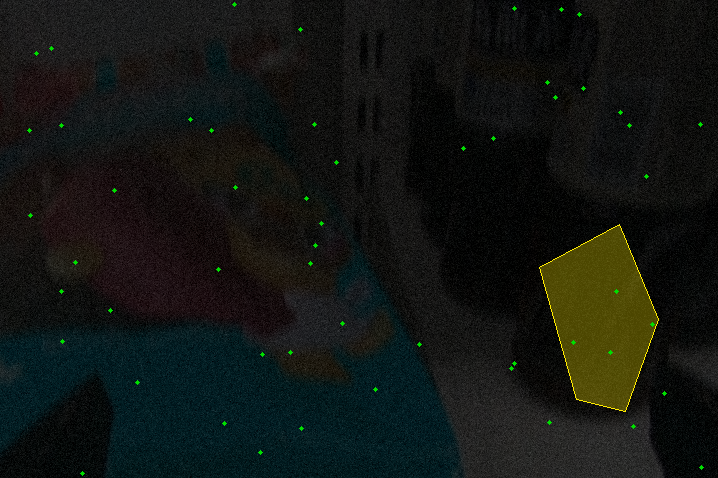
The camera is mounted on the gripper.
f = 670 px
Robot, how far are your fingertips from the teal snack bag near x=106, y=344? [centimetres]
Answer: 11.8
